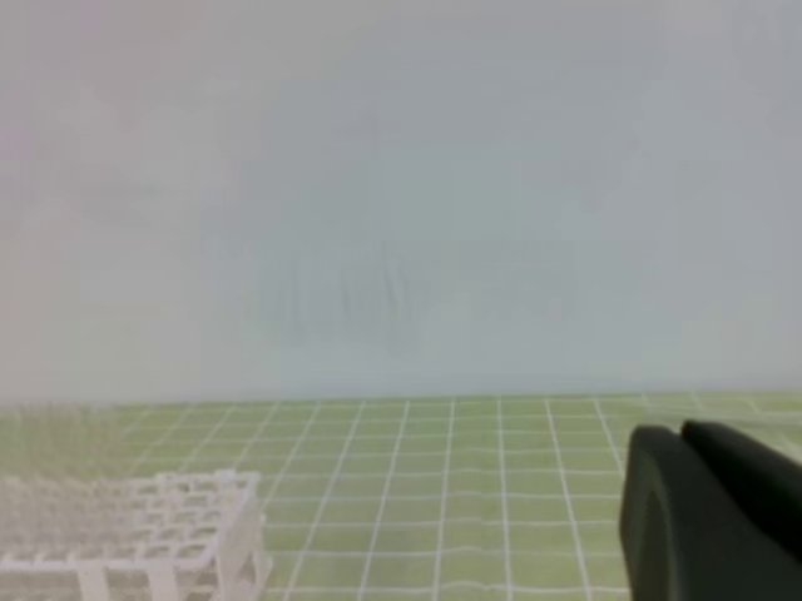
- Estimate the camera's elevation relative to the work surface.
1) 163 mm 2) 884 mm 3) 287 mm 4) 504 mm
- 3)
